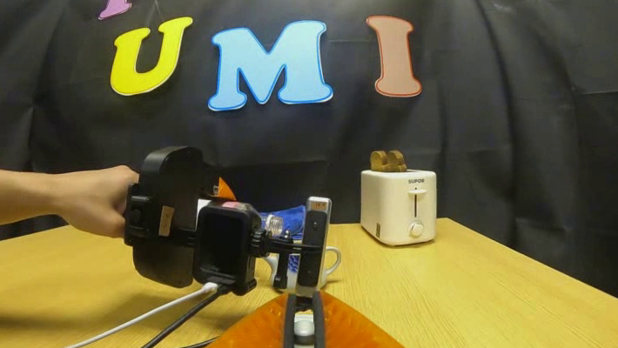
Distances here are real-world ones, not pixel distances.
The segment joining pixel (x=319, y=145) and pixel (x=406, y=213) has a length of 33.8 centimeters.
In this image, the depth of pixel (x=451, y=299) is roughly 28.5 centimeters.
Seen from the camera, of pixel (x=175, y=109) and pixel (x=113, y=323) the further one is pixel (x=175, y=109).
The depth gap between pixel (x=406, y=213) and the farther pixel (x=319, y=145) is 24.0 centimeters.
